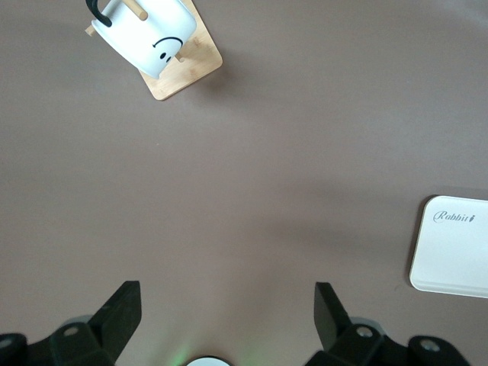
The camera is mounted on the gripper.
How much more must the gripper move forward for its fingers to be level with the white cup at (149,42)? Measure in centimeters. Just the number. 19
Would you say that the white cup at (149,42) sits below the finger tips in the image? no
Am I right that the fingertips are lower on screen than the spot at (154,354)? no
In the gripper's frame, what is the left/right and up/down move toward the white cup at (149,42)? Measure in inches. 4 to the left / 8 up
